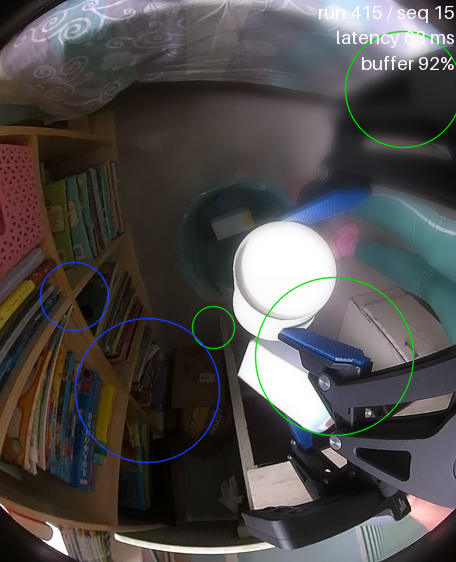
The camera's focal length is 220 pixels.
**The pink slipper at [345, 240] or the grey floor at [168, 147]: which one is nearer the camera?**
the grey floor

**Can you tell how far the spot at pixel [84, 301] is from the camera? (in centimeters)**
54.1 cm

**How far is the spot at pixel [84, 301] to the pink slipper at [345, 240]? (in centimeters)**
85.4 cm

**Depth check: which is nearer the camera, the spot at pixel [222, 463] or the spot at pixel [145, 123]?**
the spot at pixel [145, 123]

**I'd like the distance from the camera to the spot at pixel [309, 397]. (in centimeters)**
16.3 cm

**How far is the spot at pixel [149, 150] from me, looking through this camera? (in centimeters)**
51.0 cm

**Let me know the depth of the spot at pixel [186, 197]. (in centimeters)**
59.5 cm

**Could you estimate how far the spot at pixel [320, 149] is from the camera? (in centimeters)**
55.0 cm

